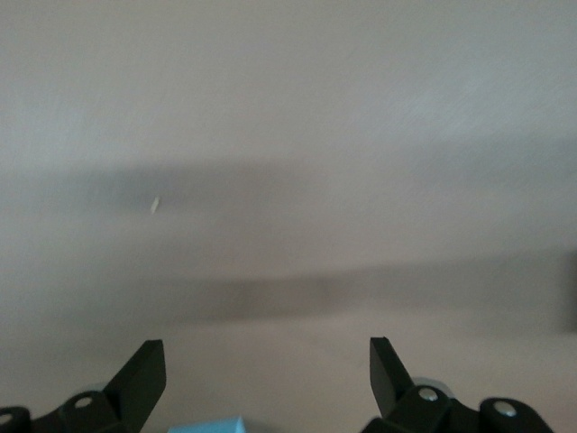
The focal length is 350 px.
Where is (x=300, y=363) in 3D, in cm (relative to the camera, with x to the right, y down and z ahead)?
(0.7, 10.8, 26.0)

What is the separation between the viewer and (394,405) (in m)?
0.110

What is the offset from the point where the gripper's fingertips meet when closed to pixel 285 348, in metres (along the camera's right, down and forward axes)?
(0.007, 0.037, 0.094)

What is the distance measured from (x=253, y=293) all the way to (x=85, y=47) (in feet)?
0.644

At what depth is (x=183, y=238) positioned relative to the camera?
24.4 cm

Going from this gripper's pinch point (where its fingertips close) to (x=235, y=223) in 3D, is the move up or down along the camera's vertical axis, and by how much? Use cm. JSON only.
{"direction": "up", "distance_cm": 5.6}

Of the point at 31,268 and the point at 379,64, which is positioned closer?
the point at 379,64

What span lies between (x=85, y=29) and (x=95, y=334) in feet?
0.697

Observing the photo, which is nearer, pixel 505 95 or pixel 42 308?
pixel 505 95

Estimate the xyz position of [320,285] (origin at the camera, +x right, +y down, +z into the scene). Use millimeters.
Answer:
(21, 48, 247)

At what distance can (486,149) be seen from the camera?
0.224 m

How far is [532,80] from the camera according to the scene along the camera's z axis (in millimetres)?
215

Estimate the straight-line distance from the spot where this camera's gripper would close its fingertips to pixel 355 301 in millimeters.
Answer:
102

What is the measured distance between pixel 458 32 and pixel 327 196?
0.419ft

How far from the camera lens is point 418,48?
0.702 feet

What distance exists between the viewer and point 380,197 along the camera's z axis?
0.766 feet

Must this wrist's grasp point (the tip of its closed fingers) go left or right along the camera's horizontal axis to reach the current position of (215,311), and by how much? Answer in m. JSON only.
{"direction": "left", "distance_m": 0.044}

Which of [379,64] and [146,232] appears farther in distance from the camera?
[146,232]

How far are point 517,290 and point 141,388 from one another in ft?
0.797

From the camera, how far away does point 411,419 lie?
92 mm

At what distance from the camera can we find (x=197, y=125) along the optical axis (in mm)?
229

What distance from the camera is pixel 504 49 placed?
0.212 meters

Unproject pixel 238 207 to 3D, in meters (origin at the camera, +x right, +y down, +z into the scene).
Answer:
(-0.036, -0.007, 0.239)

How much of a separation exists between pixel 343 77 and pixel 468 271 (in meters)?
0.157

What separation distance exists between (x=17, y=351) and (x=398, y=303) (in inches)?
11.47
